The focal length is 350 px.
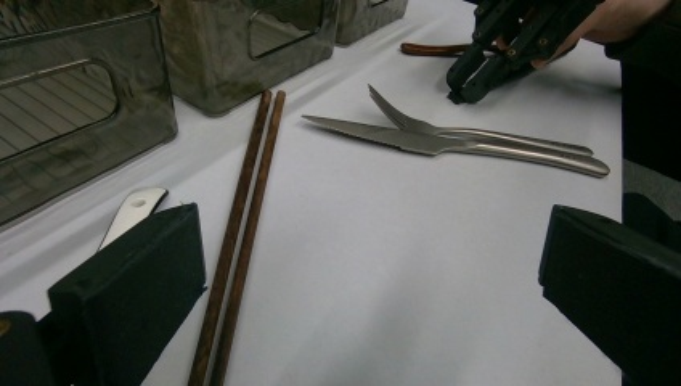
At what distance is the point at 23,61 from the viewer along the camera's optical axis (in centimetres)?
13.3

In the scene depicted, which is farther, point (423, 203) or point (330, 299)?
point (423, 203)

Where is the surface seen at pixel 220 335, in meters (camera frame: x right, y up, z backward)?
(-0.049, -0.058, -0.142)

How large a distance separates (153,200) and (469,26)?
435 millimetres

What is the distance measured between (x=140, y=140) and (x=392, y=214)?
15.1 cm

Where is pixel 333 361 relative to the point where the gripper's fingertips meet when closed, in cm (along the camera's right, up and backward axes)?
(-1.3, -6.2, -3.0)

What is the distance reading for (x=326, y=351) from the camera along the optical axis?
0.146m

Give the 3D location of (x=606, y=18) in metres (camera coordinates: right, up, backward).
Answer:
(0.223, 0.147, -0.291)

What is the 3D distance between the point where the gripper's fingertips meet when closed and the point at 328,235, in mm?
77

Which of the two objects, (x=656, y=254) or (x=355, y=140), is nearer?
(x=656, y=254)

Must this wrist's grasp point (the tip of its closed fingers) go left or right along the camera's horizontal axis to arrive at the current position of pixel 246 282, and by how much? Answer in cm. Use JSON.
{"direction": "left", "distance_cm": 5.3}

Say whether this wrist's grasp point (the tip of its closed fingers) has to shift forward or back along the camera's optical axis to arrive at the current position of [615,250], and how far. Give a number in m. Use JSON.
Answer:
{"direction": "back", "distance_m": 0.046}

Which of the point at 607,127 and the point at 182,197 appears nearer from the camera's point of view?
the point at 182,197

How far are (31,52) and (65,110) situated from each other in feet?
0.311

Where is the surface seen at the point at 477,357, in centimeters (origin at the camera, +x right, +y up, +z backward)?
(6.1, -7.3, -15.4)

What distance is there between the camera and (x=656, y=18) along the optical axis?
0.297 m

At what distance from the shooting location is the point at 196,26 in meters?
0.194

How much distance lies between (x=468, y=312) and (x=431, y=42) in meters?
0.319

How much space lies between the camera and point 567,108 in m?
0.332

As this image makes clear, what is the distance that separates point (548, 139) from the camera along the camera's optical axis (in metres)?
0.289

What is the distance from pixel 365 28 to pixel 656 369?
364mm

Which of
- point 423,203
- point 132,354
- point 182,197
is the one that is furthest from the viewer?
point 423,203

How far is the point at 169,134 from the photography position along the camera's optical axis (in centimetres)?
21.3

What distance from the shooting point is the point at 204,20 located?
0.192 metres

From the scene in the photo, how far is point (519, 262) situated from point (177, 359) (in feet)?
0.578

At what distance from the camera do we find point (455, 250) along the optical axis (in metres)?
0.194

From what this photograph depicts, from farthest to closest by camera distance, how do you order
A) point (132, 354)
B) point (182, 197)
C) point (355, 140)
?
point (355, 140)
point (182, 197)
point (132, 354)
